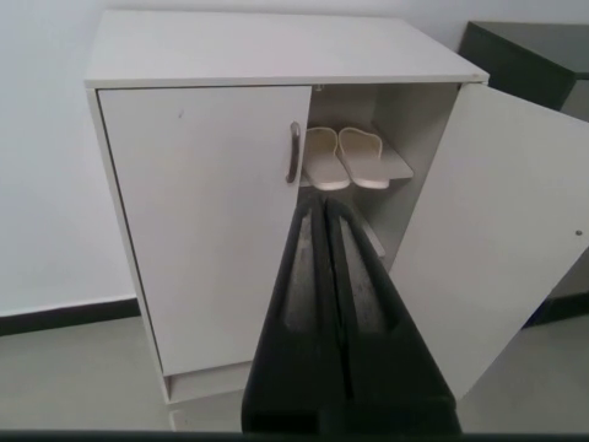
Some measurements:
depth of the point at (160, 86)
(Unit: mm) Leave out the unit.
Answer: 415
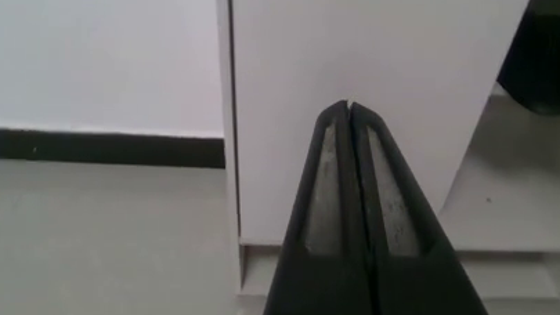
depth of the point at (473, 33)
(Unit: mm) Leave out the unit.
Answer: 355
